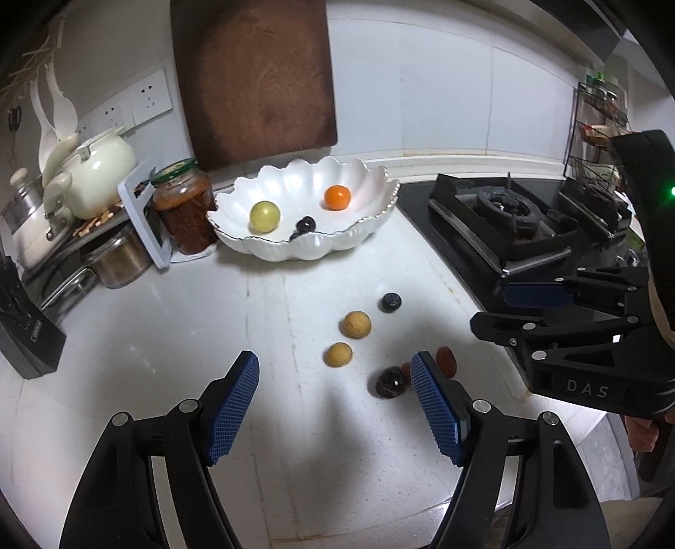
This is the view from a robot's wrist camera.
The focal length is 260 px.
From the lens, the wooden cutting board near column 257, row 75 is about 0.31 m away.
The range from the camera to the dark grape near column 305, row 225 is 0.36 m.
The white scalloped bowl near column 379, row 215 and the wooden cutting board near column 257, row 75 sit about 0.32 m from each other.
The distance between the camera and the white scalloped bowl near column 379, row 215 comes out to 0.30 m.
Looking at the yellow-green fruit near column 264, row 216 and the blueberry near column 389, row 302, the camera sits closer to the blueberry.
